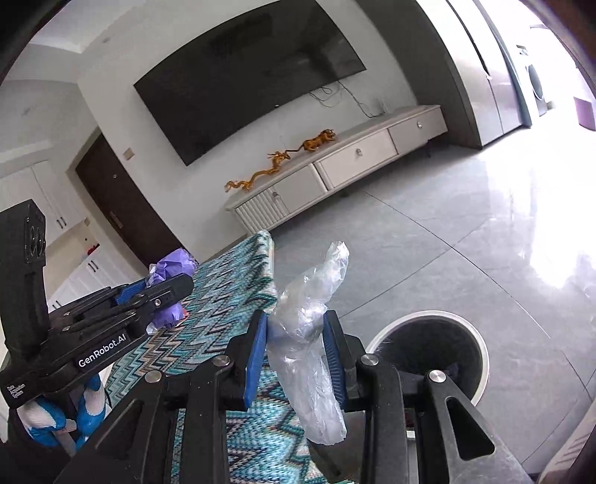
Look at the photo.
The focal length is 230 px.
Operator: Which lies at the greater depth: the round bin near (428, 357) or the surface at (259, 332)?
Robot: the round bin near (428, 357)
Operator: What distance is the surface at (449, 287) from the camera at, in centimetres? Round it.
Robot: 67 centimetres
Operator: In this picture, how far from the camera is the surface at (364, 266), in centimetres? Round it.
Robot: 100 centimetres
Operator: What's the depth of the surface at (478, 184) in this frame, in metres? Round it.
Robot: 0.95 metres
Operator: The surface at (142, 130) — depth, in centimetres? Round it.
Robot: 130 centimetres
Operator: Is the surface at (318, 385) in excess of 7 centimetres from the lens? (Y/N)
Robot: Y
